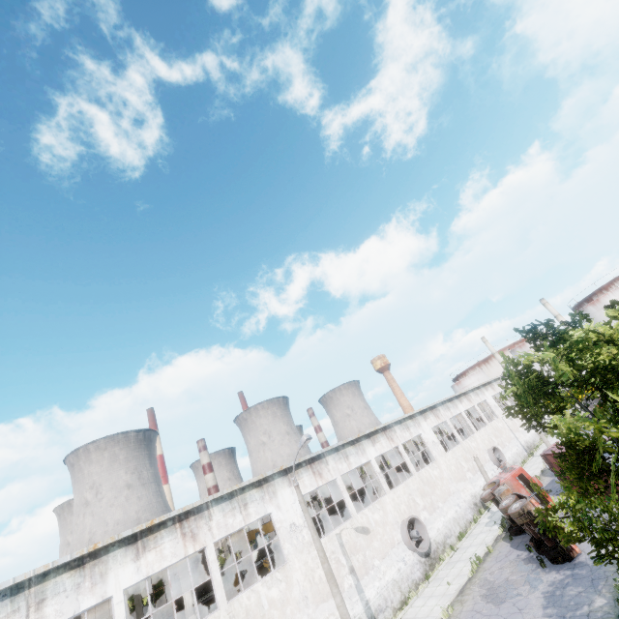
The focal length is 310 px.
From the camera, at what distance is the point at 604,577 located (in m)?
13.2

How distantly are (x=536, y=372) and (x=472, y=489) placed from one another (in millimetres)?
27579

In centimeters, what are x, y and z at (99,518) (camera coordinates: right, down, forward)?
(-5331, 5307, 7844)

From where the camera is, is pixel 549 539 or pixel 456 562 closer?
pixel 549 539

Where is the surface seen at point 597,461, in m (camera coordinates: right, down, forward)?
(6.61, 3.50, 7.11)

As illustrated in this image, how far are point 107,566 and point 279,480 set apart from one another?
372 inches

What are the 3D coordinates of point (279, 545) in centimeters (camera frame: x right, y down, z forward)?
(-337, 2615, 3422)

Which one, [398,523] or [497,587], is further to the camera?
[398,523]

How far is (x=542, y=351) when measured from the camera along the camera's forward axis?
8.62 meters

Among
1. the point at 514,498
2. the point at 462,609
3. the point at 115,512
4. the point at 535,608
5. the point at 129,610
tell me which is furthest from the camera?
the point at 115,512

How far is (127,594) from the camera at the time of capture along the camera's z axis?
1222 inches

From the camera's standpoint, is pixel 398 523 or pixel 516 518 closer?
pixel 516 518

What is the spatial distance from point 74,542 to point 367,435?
94.4 metres

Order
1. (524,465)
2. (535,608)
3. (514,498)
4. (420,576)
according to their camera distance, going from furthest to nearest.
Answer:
(524,465), (420,576), (514,498), (535,608)

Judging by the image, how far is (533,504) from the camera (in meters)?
16.5

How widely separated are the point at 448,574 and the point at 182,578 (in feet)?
54.8

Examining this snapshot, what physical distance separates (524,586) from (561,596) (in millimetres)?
2258

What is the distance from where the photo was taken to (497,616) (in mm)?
14188

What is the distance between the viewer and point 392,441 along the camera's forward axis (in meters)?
27.8

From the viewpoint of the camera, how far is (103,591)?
42.8 ft

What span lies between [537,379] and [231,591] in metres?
35.2

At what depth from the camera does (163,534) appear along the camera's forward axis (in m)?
15.2

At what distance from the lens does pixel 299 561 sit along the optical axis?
698 inches
